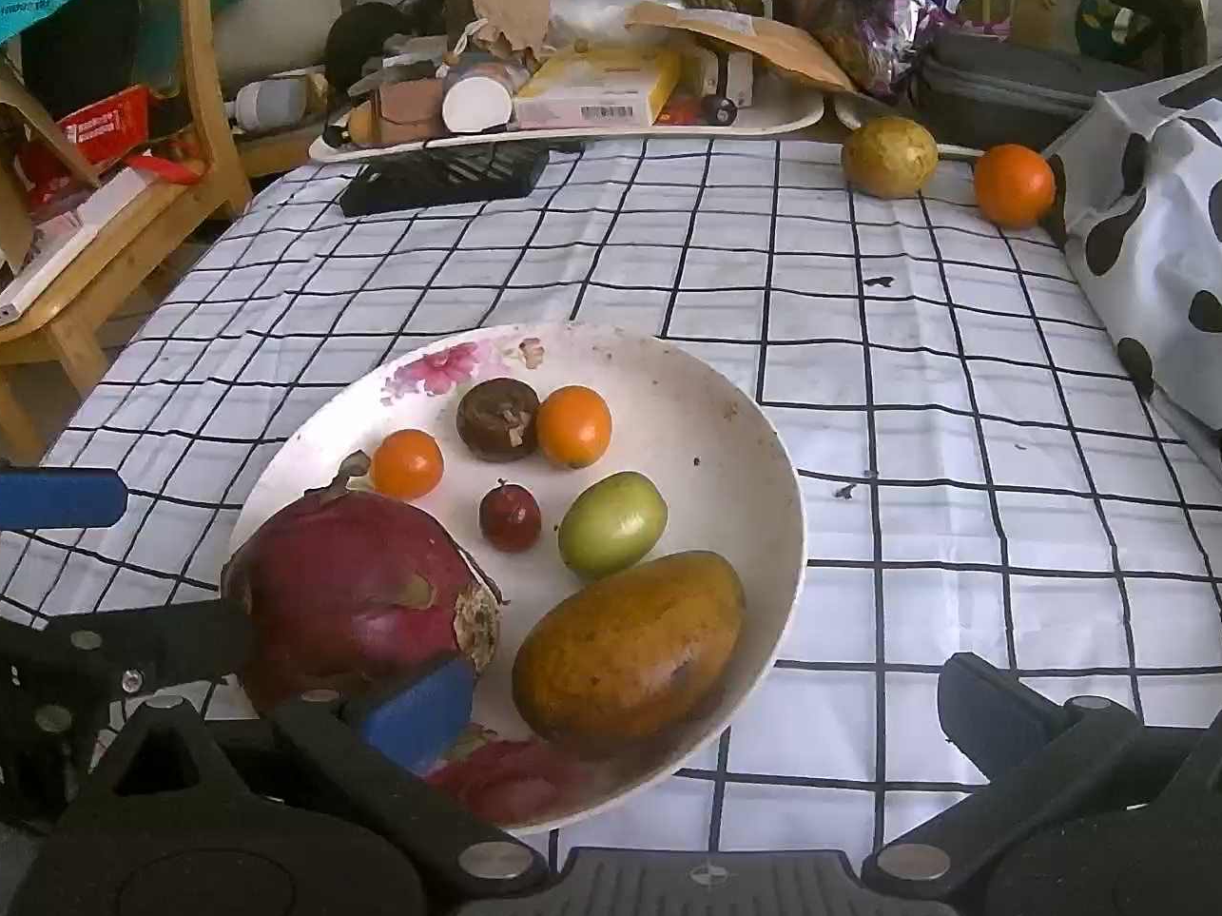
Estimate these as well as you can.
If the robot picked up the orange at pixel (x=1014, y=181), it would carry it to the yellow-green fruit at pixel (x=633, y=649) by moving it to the left in the frame.
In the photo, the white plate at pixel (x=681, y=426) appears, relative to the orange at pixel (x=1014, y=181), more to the left.
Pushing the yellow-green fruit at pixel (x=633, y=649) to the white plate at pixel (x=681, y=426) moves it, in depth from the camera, farther
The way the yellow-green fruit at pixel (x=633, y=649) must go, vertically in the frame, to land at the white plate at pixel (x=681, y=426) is up.
